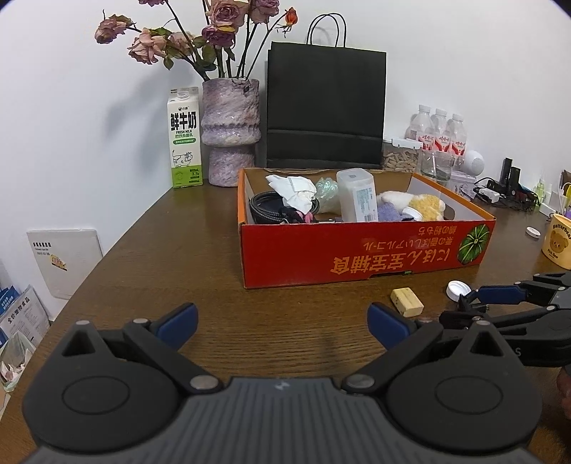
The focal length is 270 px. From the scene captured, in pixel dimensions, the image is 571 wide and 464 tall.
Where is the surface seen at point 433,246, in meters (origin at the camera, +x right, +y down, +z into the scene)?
(0.171, 0.008, 0.268)

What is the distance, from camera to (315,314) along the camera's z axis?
0.233 meters

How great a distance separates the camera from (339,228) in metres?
0.238

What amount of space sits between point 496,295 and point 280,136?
0.485 metres

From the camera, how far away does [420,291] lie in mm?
259

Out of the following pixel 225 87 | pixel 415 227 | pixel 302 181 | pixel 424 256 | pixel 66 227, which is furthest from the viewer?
pixel 66 227

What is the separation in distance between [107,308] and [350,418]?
0.264 m

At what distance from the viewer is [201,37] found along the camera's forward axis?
0.404m

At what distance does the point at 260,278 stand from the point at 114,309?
15.5 cm

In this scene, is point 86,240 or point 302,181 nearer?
point 302,181

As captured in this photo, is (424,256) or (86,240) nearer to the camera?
(424,256)

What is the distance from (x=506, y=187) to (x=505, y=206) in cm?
17.1

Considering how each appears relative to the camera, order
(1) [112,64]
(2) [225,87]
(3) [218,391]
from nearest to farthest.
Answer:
1. (3) [218,391]
2. (2) [225,87]
3. (1) [112,64]

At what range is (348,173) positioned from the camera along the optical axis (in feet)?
1.157

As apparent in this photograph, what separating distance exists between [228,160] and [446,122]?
0.601 m

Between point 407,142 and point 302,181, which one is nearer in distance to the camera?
point 302,181

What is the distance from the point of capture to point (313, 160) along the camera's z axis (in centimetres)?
55.8

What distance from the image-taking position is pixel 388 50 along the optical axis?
528 mm

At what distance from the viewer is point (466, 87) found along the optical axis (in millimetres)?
560

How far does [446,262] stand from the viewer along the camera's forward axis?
0.939 feet

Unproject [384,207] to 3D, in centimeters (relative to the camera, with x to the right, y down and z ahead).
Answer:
(15.8, -4.9, 39.3)

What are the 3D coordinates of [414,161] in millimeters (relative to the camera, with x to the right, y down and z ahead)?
(316, -187, 565)

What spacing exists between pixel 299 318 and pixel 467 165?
71.2 cm
